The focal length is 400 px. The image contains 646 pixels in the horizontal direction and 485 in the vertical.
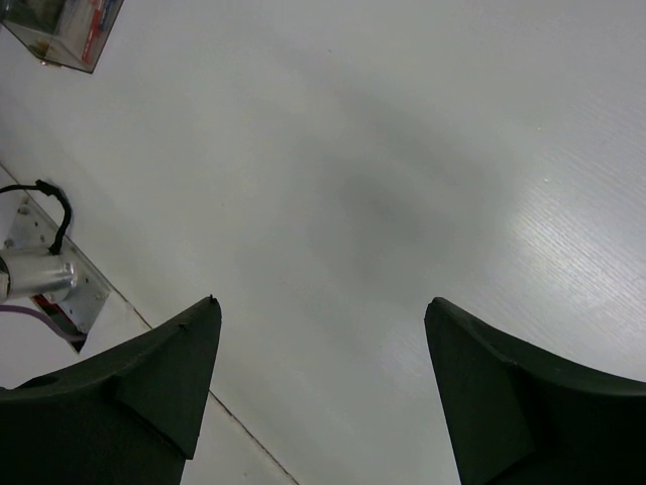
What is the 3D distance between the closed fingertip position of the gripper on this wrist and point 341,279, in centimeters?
25.6

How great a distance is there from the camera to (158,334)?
104 millimetres

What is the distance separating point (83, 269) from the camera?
0.535m

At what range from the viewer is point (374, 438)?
1.347ft

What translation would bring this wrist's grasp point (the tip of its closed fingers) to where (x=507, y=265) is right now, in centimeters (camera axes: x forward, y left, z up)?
(19.6, -15.7, 0.6)

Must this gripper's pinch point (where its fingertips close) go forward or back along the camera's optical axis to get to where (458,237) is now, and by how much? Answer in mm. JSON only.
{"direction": "forward", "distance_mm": 209}

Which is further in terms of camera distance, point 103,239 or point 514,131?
point 103,239

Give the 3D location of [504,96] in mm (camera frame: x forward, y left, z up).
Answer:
(330, -146, 126)

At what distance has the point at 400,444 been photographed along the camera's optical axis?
1.316ft

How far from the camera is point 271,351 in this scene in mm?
445

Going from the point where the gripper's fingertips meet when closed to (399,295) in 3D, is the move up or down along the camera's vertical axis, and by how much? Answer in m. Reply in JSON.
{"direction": "down", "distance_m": 0.025}

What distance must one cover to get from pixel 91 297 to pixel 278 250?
0.299 metres

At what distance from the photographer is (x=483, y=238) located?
13.75 inches

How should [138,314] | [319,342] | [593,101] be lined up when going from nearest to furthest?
[593,101] → [319,342] → [138,314]

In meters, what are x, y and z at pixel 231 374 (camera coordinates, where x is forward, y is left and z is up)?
(0.470, 0.117, -0.151)

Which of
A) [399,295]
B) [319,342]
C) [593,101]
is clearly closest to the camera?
[593,101]

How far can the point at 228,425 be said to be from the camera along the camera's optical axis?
0.477 meters

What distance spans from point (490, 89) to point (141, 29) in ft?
1.308

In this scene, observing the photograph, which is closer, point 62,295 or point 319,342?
point 319,342

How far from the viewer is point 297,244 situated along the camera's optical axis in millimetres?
418

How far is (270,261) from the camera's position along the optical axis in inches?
17.04

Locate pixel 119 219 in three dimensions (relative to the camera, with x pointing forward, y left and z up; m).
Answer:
(0.509, 0.272, 0.036)

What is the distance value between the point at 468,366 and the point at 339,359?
0.322m

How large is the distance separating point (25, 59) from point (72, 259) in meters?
0.283

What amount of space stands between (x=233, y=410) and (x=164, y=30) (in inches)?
17.77

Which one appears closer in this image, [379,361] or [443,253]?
[443,253]

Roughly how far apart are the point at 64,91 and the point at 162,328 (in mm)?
561
